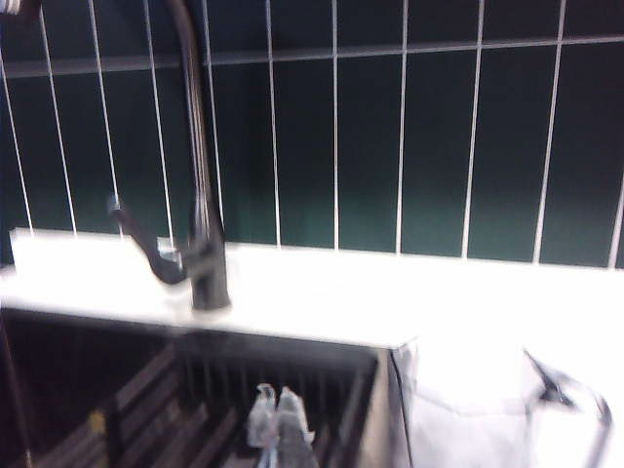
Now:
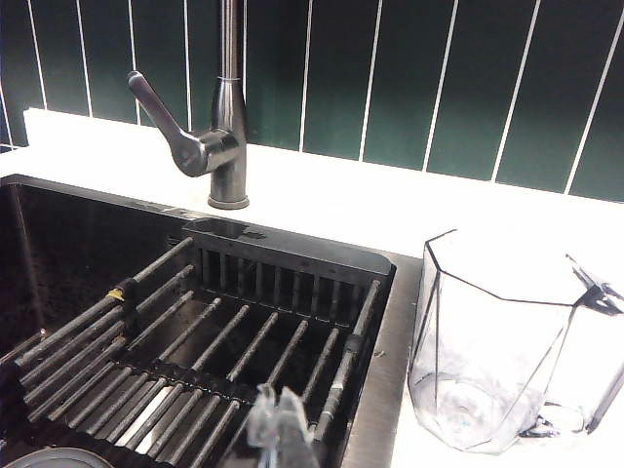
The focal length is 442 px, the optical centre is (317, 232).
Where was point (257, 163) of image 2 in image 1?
[239, 265]
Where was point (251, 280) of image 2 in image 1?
[238, 391]
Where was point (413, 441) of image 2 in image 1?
out of view
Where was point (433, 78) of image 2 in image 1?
[393, 171]
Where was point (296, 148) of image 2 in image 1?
[274, 244]
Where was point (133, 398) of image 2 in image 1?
out of view
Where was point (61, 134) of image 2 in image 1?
[47, 256]
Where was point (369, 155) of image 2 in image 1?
[344, 244]
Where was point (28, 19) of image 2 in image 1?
[11, 154]
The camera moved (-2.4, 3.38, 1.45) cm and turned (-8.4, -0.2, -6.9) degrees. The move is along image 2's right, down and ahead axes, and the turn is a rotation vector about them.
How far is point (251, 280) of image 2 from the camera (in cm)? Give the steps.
In image 1: (238, 391)
Lens distortion: small
With the camera's turn undone = (238, 391) rotated by (8.4, 0.2, 6.9) degrees = (229, 311)
Disparity in y = 311 - 280 = 31 px
Pixels from centre = 311 - 232 = 79 px
Depth = (focal length * move down - pixels from centre * move ahead) / disparity = (442 * 3.38 - 79 * 1.45) / 31 = (1493.96 - 114.55) / 31 = 1379.41 / 31 = 44.5 cm
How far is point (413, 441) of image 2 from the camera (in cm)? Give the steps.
In image 1: out of view, so can't triangulate
Estimated depth ≈ 24.0 cm
